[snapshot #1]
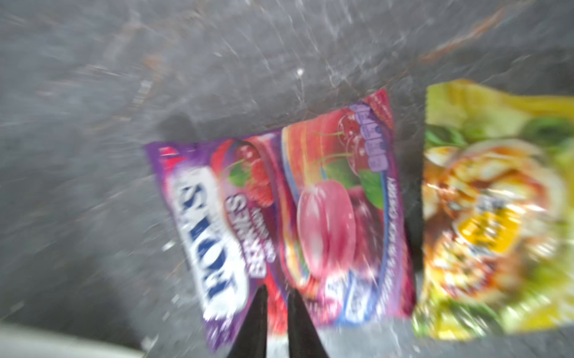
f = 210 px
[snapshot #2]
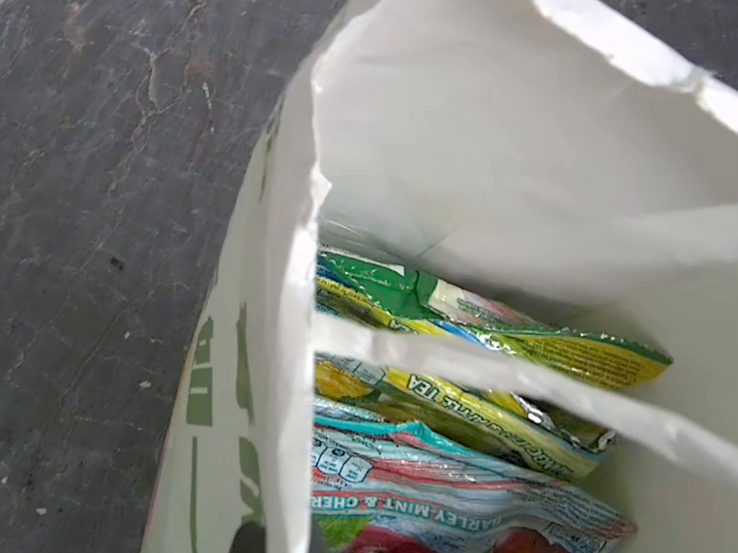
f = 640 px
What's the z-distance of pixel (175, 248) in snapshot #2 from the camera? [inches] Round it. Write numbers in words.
Fourteen inches.

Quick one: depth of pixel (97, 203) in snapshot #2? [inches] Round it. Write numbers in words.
Fourteen inches.

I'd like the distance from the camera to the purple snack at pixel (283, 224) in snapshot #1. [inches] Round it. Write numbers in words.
Five inches.

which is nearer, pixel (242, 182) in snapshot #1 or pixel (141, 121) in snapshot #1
Pixel (242, 182) in snapshot #1.

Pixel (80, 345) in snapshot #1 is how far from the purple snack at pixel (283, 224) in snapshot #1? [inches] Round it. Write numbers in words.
Six inches.

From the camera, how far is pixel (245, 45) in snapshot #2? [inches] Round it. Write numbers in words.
Fifteen inches.

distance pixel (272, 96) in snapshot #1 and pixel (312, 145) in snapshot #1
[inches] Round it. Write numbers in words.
Two inches.

